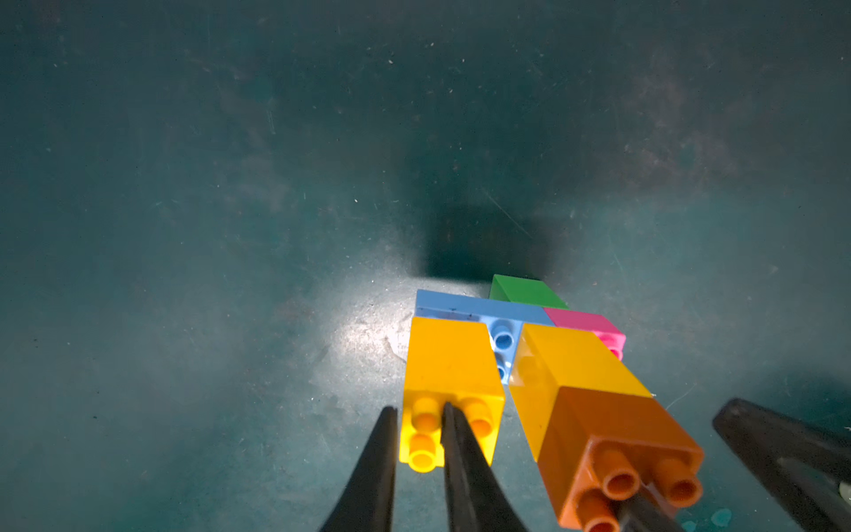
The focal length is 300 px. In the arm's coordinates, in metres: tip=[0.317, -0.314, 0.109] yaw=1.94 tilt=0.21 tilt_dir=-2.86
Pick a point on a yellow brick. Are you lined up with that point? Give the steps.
Yellow brick: at (449, 354)
Spot straight below the gripper: (421, 428)
Error right in the image ≈ 0.010 m
Error up in the image ≈ 0.015 m
Image right, in the arm's axes = (cos(yaw), sin(yaw)) = (cos(1.94), sin(1.94)) = (-0.361, 0.933)
Image up, in the arm's axes = (-sin(yaw), cos(yaw)) = (-0.933, -0.361)
Move = error right × image right + error up × image up = 0.010 × (-0.361, 0.933) + 0.015 × (-0.933, -0.361) = (-0.018, 0.004) m
New position = tip + move = (0.317, -0.314) + (-0.018, 0.004) = (0.299, -0.310) m
Length of the move = √((-0.018)² + 0.004²) = 0.018 m
Lined up (within 0.02 m)? 0.018 < 0.02, so yes
